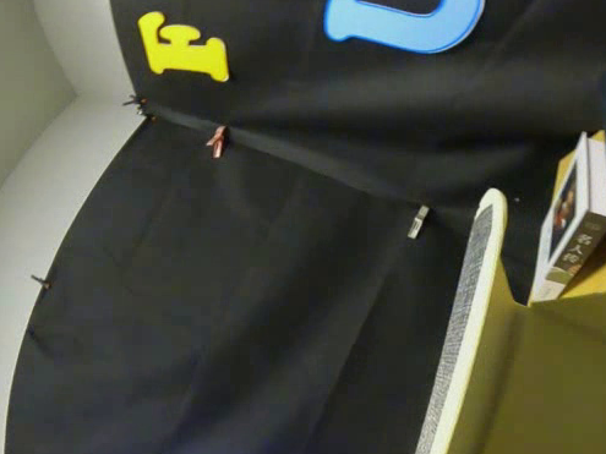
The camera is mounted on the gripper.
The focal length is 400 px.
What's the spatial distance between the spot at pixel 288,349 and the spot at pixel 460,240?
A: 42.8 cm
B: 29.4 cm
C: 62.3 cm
C: 62.3 cm
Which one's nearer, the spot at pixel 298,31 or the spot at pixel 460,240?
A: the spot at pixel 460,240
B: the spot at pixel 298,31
B: the spot at pixel 298,31
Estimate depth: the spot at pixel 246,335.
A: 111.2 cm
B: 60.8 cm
A: 111.2 cm
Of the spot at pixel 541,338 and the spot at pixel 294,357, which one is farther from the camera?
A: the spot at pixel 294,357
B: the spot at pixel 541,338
A: the spot at pixel 294,357
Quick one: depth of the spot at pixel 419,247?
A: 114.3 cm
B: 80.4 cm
A: 114.3 cm
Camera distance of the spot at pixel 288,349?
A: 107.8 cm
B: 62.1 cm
A: 107.8 cm
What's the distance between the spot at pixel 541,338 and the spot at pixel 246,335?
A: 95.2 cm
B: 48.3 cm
A: 95.2 cm
